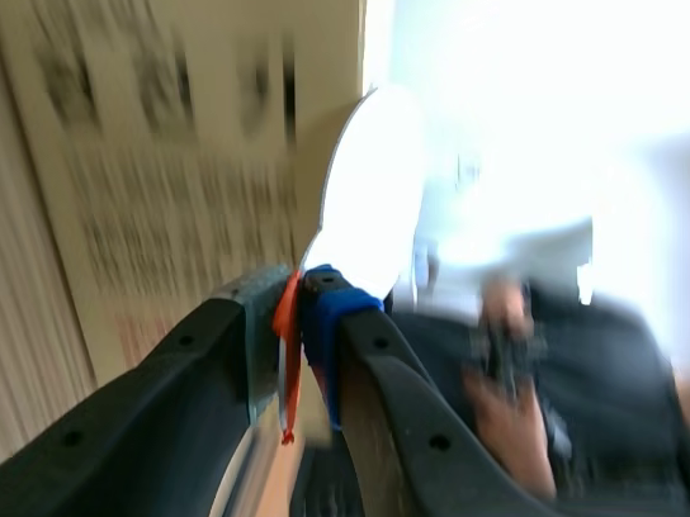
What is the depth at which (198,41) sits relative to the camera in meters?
0.125

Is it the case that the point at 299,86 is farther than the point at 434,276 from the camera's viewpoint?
No

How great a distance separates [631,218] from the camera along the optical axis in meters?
2.522

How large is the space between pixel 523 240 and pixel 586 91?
2.872ft

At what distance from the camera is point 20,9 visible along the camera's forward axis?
0.128 meters

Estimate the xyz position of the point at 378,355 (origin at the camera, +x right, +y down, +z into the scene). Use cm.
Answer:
(0.5, 1.6, 8.1)

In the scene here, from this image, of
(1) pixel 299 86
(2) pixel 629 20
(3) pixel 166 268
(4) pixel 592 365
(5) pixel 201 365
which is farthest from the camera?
(2) pixel 629 20

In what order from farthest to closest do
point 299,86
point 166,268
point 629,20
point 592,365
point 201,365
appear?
point 629,20 > point 592,365 > point 166,268 > point 299,86 > point 201,365

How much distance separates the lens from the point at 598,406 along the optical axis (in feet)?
3.097

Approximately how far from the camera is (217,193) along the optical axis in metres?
0.145

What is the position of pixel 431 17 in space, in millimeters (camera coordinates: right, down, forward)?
(303, -844, 1745)

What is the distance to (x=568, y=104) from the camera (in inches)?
86.14

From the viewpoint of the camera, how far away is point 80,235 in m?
0.160

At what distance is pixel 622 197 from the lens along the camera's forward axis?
8.339ft

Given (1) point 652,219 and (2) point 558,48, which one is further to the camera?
(1) point 652,219

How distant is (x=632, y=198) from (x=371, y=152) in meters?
2.811

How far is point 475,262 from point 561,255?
1.561ft

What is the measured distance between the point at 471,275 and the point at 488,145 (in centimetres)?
71.4

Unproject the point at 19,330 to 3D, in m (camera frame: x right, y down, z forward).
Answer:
(-0.104, 0.023, 0.156)

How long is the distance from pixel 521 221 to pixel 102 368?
8.906ft

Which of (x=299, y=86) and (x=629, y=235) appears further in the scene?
(x=629, y=235)

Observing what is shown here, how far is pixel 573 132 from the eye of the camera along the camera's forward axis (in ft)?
7.971

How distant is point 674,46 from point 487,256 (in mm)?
1339
